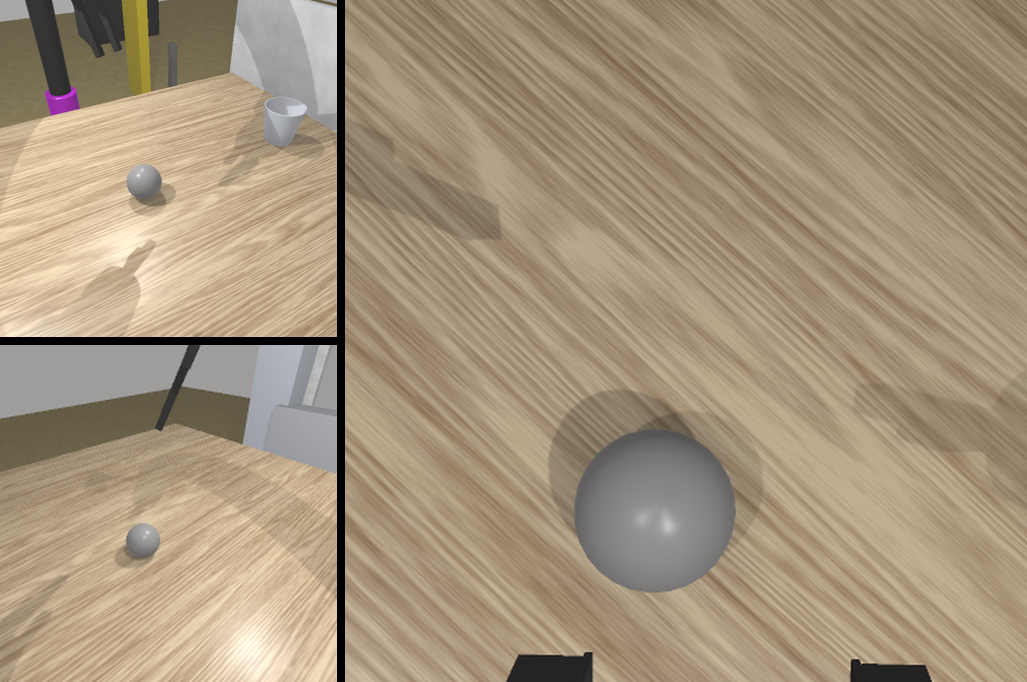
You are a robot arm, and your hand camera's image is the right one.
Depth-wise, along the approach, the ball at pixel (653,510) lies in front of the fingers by 19.7 centimetres.
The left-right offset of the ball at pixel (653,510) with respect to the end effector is 2.8 centimetres to the left.
